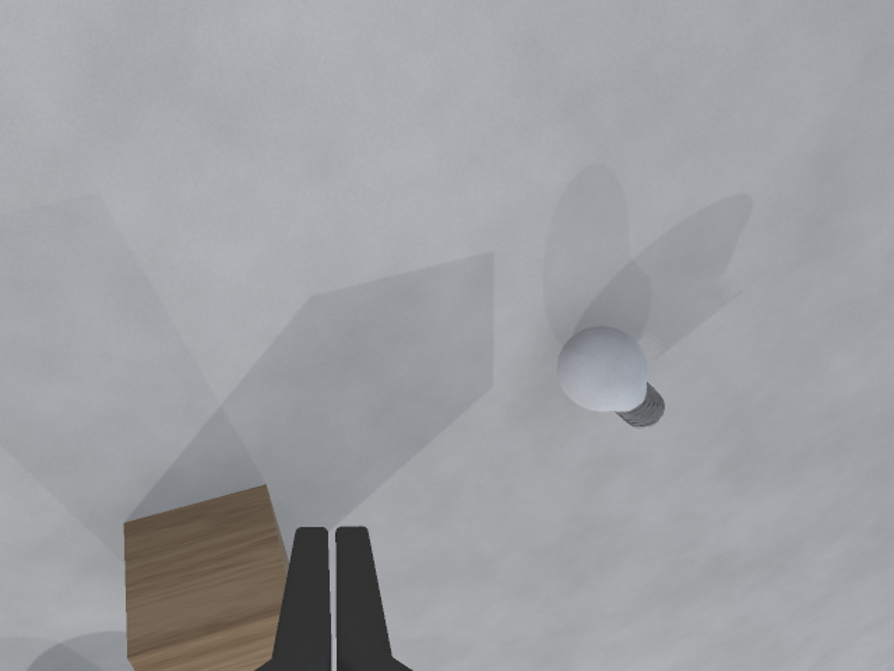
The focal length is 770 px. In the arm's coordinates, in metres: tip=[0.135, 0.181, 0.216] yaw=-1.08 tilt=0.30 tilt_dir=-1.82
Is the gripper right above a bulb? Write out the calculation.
Bulb: pixel (609, 376)
Where the gripper would land: (223, 174)
Offset right in the picture ≈ 0.123 m
Offset up in the picture ≈ -0.079 m
Picture right, in the arm's axes = (cos(yaw), sin(yaw)) = (cos(-1.08), sin(-1.08)) = (0.471, -0.882)
Picture up, in the arm's axes = (-sin(yaw), cos(yaw)) = (0.882, 0.471)
Move = offset right × picture right + offset up × picture up = 0.123 × (0.471, -0.882) + (-0.079) × (0.882, 0.471) = (-0.012, -0.146) m
New position = tip + move = (0.135, 0.181) + (-0.012, -0.146) = (0.123, 0.035) m
Length of the move = √((-0.012)² + (-0.146)²) = 0.146 m
Lined up (within 0.02 m)? 0.146 ≥ 0.02, so no
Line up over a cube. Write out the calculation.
Cube: pixel (204, 585)
Where the gripper would land: (223, 174)
Offset right in the picture ≈ -0.027 m
Offset up in the picture ≈ -0.137 m
Picture right, in the arm's axes = (cos(yaw), sin(yaw)) = (cos(-1.08), sin(-1.08)) = (0.471, -0.882)
Picture up, in the arm's axes = (-sin(yaw), cos(yaw)) = (0.882, 0.471)
Move = offset right × picture right + offset up × picture up = -0.027 × (0.471, -0.882) + (-0.137) × (0.882, 0.471) = (-0.134, -0.041) m
New position = tip + move = (0.135, 0.181) + (-0.134, -0.041) = (0.001, 0.140) m
Length of the move = √((-0.134)² + (-0.041)²) = 0.140 m
Already lined up (within 0.02 m)? 0.140 ≥ 0.02, so no
